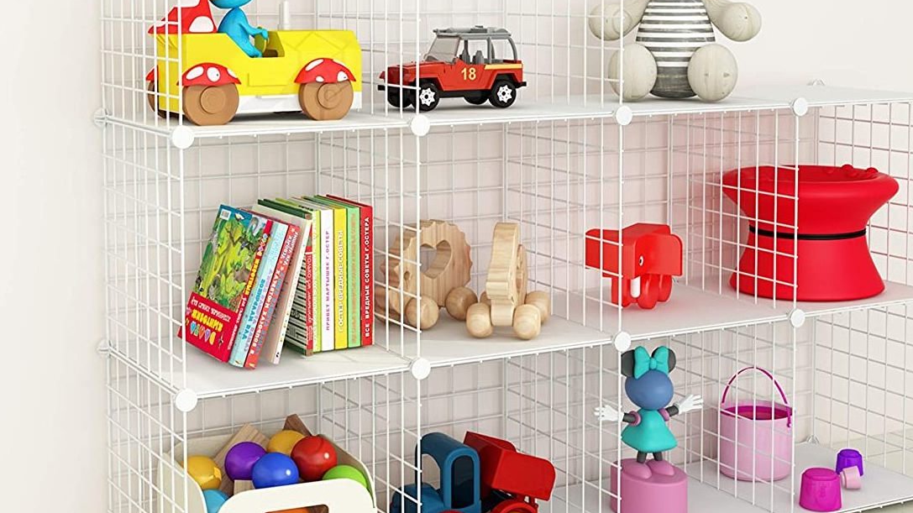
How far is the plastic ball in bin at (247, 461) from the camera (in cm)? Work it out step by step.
Opposite edges: (225, 453), (267, 453)
True size ~ 6.9 cm
Size in the image = 267 - 225 = 42 px
Focal length ~ 1440 px
Depth = focal length * true size / size in the image = 1440 * 6.9 / 42 = 236.6 cm
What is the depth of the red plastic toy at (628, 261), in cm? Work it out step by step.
Opposite edges: (584, 261), (683, 261)
True size ~ 18.8 cm
Size in the image = 683 - 584 = 99 px
Depth = focal length * true size / size in the image = 1440 * 18.8 / 99 = 273.5 cm
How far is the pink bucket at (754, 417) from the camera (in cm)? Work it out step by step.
Opposite edges: (756, 366), (755, 483)
True size ~ 24.2 cm
Size in the image = sqrt((756 - 755)**2 + (483 - 366)**2) = 117 px
Depth = focal length * true size / size in the image = 1440 * 24.2 / 117 = 297.8 cm
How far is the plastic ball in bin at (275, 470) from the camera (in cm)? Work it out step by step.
Opposite edges: (250, 472), (299, 472)
True size ~ 8.0 cm
Size in the image = 299 - 250 = 49 px
Depth = focal length * true size / size in the image = 1440 * 8.0 / 49 = 235.1 cm
